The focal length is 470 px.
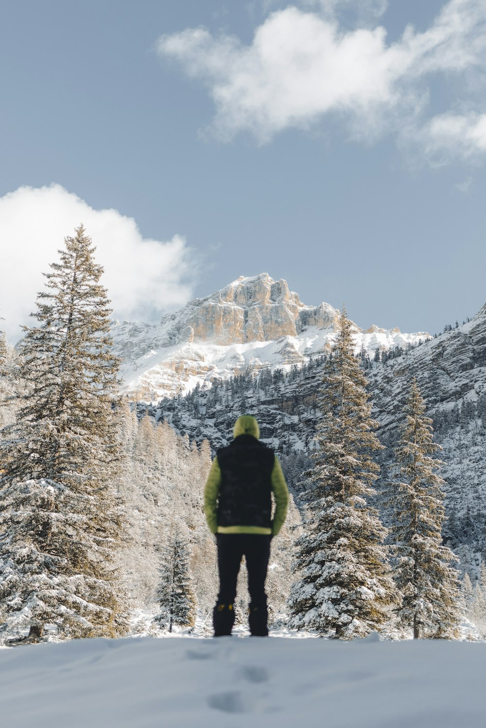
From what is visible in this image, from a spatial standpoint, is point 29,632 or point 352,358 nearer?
point 29,632

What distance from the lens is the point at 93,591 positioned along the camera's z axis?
11.8 m

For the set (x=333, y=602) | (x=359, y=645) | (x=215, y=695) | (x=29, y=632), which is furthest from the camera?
(x=333, y=602)

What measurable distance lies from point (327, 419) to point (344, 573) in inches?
193

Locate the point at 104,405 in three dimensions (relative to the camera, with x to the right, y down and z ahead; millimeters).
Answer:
(-4074, 1206, 13820)

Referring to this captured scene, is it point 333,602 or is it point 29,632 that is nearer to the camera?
point 29,632

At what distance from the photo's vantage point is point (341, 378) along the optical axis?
16.6 metres

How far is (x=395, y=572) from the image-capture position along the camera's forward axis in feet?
59.5

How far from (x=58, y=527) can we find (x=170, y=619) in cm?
2772

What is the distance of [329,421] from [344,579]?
491cm

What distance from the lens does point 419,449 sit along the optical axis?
64.7ft

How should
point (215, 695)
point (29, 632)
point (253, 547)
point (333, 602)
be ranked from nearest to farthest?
point (215, 695) → point (253, 547) → point (29, 632) → point (333, 602)

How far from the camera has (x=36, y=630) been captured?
35.6 feet

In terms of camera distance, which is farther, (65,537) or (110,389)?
(110,389)

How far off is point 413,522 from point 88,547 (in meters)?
13.0

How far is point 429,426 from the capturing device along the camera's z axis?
839 inches

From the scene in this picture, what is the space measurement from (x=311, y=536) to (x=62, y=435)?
8.23 meters

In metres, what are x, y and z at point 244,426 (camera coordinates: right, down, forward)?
(0.01, 0.69, 5.18)

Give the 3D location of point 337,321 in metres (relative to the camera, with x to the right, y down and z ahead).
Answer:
(3.92, -1.78, 19.53)

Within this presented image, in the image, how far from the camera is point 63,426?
12.6 m

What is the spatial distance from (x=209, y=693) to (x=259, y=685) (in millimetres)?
338

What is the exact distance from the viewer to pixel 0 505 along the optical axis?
11.9 metres

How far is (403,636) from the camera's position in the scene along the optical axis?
1691cm
